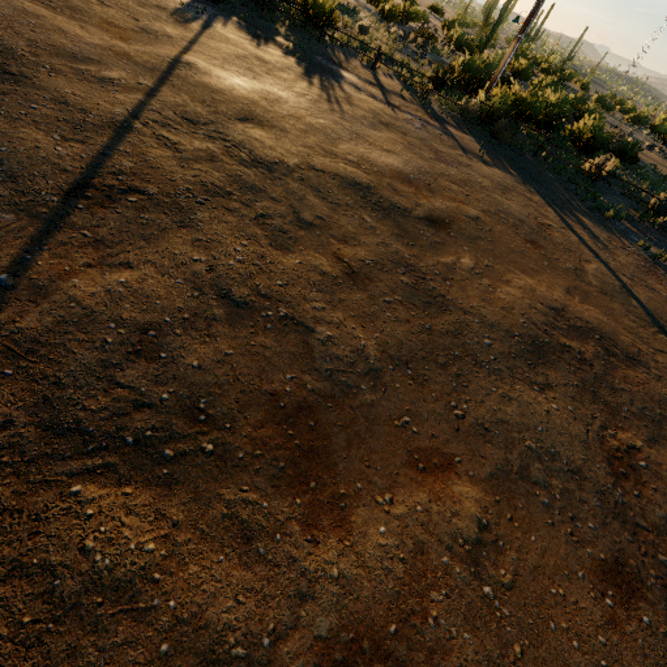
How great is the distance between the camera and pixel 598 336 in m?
7.45

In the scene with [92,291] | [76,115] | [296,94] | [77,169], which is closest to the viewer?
[92,291]

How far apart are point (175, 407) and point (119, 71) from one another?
23.3ft

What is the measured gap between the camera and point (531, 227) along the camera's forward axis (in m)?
10.2

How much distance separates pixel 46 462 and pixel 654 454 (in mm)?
6775

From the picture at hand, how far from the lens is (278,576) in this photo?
2.95 meters

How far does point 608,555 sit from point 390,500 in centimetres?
230

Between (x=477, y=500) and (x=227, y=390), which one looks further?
(x=477, y=500)

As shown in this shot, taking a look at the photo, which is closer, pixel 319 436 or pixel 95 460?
pixel 95 460

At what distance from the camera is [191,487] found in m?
3.12

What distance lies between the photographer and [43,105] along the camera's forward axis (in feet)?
18.4

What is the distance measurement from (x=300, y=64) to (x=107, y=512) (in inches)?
547

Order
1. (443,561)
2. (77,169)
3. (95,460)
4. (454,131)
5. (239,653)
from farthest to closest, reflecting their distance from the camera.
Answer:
(454,131)
(77,169)
(443,561)
(95,460)
(239,653)

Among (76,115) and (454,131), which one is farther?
(454,131)

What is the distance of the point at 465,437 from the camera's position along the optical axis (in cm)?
459

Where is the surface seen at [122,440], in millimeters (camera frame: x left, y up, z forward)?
(1606, -804, 3120)

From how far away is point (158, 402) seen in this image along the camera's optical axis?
135 inches

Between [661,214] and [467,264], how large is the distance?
46.0ft

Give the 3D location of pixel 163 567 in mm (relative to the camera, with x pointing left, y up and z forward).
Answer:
(1096, -1494, 2701)

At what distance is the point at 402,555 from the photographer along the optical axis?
134 inches

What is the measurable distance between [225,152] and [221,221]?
2.01 metres

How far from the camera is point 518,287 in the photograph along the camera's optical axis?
295 inches

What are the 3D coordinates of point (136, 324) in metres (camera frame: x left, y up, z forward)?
(1.85, 0.09, 3.82)
